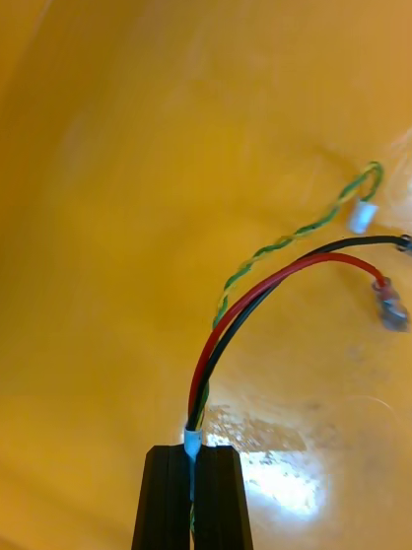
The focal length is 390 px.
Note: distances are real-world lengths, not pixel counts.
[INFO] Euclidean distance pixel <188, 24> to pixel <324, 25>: 1.3 in
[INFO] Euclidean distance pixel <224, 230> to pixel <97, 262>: 1.6 in
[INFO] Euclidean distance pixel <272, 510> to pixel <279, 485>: 0.5 in
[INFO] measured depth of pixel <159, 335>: 5.0 in
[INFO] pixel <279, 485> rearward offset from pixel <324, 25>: 2.2 in
